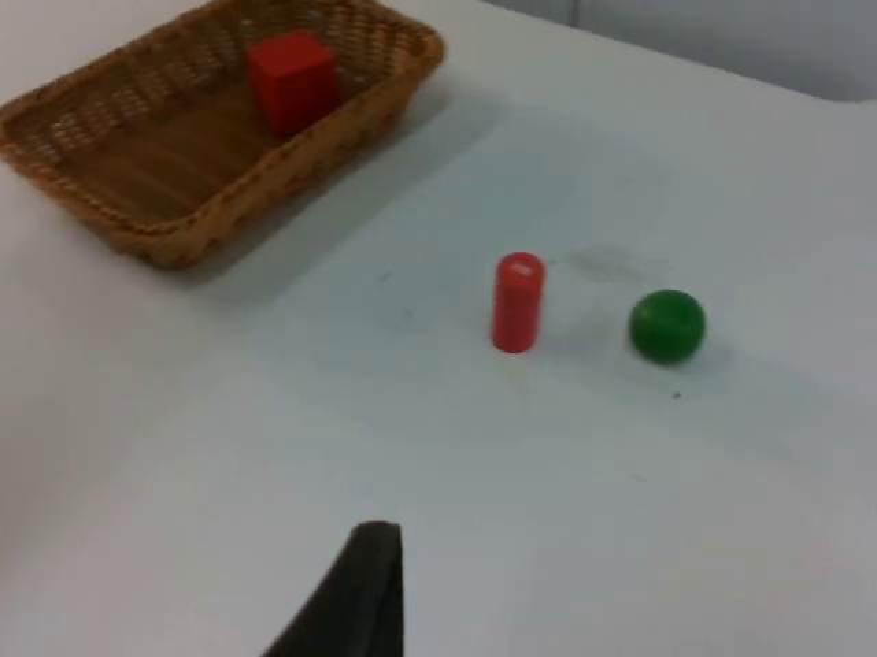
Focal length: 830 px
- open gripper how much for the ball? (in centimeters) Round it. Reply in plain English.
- roughly 4 centimeters
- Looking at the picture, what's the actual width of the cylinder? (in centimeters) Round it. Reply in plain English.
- Probably around 3 centimeters.
